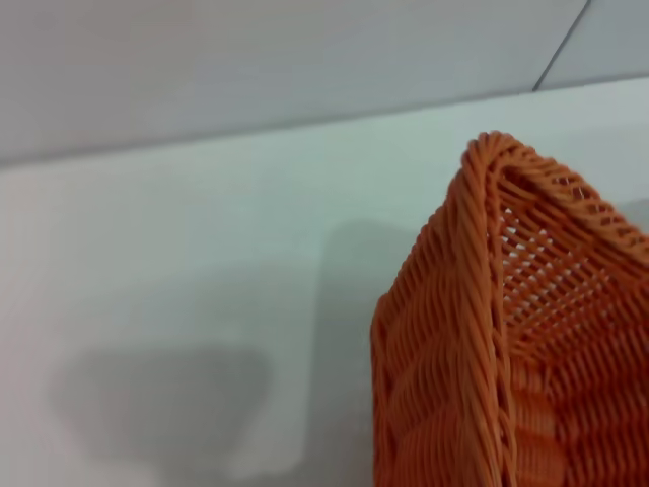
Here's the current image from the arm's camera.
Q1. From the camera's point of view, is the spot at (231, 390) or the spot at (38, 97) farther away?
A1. the spot at (38, 97)

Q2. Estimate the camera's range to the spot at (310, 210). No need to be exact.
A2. 0.38 meters

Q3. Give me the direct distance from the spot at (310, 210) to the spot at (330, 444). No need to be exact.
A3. 0.14 meters

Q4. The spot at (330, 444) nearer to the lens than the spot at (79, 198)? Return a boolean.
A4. true

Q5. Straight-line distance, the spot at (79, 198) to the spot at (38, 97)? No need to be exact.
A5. 0.07 meters

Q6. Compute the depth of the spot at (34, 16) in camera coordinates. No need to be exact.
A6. 0.34 meters

